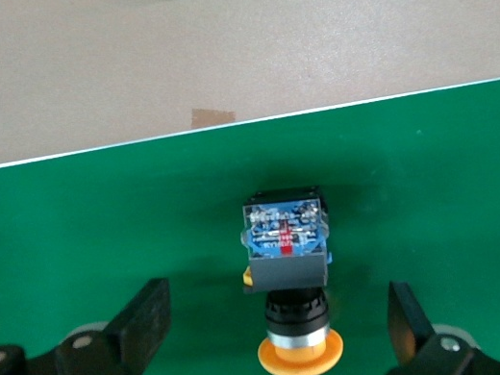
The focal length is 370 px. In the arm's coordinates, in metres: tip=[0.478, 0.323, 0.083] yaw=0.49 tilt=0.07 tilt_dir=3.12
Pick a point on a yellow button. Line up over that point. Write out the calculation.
Yellow button: pixel (287, 260)
Spot straight below the gripper: (282, 290)
Gap right in the image ~ 0.003 m
Gap up in the image ~ 0.019 m
Image right, in the arm's axes = (cos(yaw), sin(yaw)) = (cos(0.49), sin(0.49)) = (0.882, 0.471)
Image up, in the arm's axes = (-sin(yaw), cos(yaw)) = (-0.471, 0.882)
Move = gap right * image right + gap up * image up = 0.003 * (0.882, 0.471) + 0.019 * (-0.471, 0.882) = (-0.006, 0.018) m
New position = tip + move = (0.478, 0.323) + (-0.006, 0.018) = (0.472, 0.341) m
Distance to move = sqrt((-0.006)**2 + 0.018**2) = 0.019 m
Already lined up (within 0.02 m)? 0.019 < 0.02, so yes
